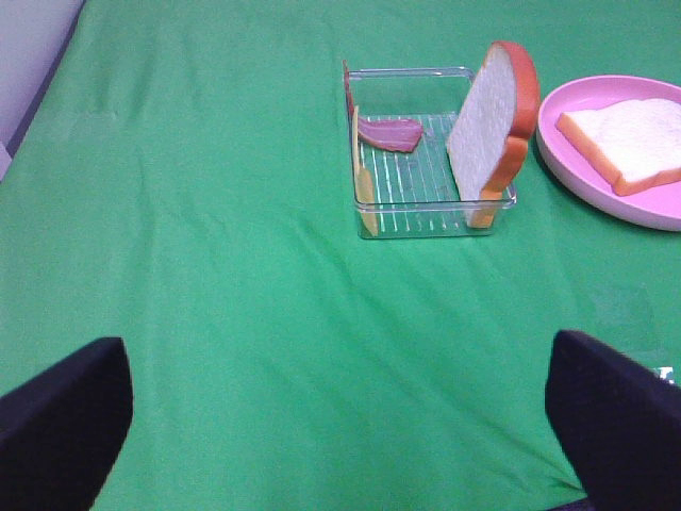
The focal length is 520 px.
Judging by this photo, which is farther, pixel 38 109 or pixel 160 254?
pixel 38 109

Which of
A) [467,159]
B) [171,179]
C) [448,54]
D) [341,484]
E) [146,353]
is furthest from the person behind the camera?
[448,54]

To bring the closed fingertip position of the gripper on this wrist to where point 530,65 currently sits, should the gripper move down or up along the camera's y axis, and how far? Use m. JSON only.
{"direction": "up", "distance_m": 0.153}

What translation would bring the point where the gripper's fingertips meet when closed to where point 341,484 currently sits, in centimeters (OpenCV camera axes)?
(0.2, 12.8, 21.4)

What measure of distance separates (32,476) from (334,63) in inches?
23.85

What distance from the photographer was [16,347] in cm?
39.2

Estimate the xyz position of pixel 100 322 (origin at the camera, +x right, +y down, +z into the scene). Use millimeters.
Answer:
(-183, 69, 407)

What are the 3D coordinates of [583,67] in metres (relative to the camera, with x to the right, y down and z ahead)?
(0.294, -0.197, 0.635)

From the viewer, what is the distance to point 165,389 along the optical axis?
37.3cm

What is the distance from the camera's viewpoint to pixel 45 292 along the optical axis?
423 mm

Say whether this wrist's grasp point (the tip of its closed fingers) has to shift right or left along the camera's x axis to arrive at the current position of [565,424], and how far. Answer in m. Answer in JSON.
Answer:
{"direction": "right", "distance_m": 0.049}

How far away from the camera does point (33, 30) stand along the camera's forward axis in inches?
23.23

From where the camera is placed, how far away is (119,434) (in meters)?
0.11

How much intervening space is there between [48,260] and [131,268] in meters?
0.07

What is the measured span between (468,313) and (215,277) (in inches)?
8.16

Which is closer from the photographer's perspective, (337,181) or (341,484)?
(341,484)

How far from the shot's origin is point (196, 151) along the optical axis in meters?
0.53

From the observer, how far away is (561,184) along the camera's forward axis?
510mm

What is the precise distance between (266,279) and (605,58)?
509mm

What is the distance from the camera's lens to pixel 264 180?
0.51 metres

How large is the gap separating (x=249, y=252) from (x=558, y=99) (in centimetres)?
36.2

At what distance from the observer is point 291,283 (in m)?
0.43

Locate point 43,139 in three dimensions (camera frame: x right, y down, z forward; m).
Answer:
(-0.300, -0.094, 0.539)

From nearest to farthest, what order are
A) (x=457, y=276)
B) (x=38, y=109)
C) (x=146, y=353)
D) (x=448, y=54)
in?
(x=146, y=353)
(x=457, y=276)
(x=38, y=109)
(x=448, y=54)

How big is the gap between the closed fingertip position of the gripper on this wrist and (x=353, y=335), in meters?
0.29

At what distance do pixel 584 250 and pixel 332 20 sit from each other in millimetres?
441
